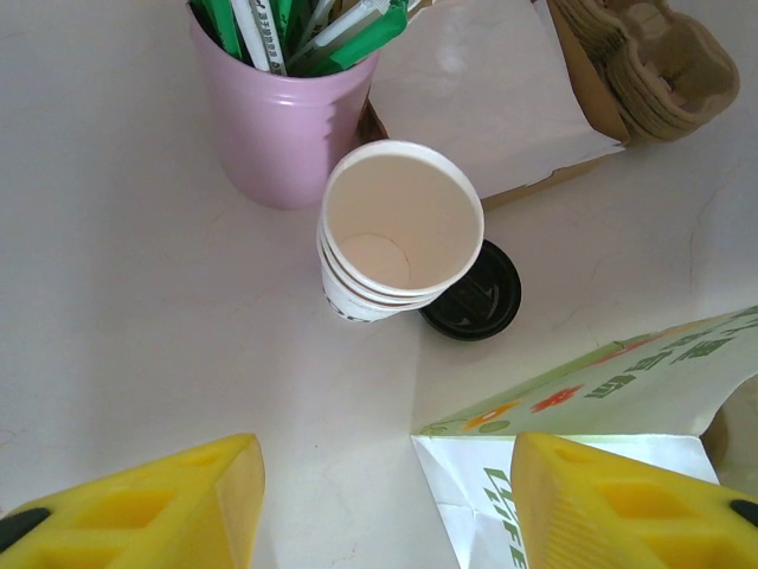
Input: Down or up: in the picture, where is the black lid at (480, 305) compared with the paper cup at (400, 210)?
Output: down
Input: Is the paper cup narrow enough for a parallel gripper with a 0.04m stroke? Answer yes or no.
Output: No
